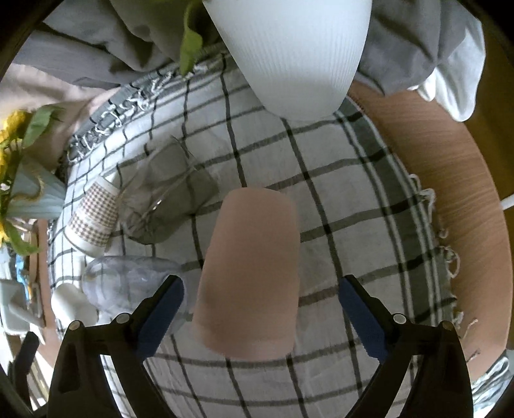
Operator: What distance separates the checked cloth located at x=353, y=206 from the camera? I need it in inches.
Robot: 6.5 inches
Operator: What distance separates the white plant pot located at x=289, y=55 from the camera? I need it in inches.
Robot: 4.2 inches
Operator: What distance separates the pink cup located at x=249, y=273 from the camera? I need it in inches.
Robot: 4.3 inches
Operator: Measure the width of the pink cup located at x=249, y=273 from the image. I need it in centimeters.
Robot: 6.2 centimeters
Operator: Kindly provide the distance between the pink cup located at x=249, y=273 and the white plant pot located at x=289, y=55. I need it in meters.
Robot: 0.154 meters
